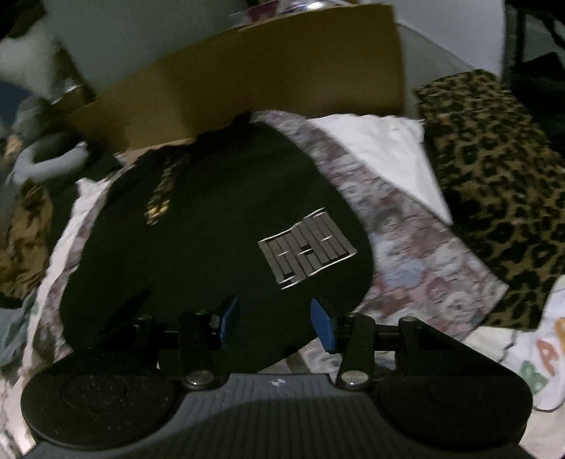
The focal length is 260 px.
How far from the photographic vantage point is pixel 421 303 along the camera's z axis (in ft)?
0.645

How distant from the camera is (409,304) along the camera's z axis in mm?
201

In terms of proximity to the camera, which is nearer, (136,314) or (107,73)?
(136,314)

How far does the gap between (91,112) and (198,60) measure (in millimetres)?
436

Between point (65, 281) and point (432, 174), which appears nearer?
point (432, 174)

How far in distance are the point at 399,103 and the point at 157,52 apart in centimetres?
52.3

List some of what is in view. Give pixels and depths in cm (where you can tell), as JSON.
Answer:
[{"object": "leopard-print blanket", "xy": [494, 197], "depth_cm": 17.7}, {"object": "pale geometric emblem", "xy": [306, 249], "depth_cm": 27.2}, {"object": "brown cardboard box", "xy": [268, 73], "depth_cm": 39.6}, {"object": "grey stuffed toy", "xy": [49, 159]}, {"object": "bear-patterned blanket", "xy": [417, 254], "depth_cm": 22.5}, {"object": "black garment", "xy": [211, 226], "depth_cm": 32.9}]

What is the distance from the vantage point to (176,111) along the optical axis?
0.536 metres

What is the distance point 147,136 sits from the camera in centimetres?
63.4

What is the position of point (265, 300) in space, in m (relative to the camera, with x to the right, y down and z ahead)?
(-0.014, 0.064, 0.253)

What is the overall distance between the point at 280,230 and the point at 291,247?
2.7 cm

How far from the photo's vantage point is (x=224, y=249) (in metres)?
0.305

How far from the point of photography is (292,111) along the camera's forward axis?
45.2 centimetres

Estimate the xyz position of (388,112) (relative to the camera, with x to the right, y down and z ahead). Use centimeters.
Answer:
(18.7, -21.2, 38.9)

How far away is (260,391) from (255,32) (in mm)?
453

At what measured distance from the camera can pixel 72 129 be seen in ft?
2.025

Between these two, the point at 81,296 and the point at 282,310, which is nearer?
the point at 282,310

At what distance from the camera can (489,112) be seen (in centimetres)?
21.8
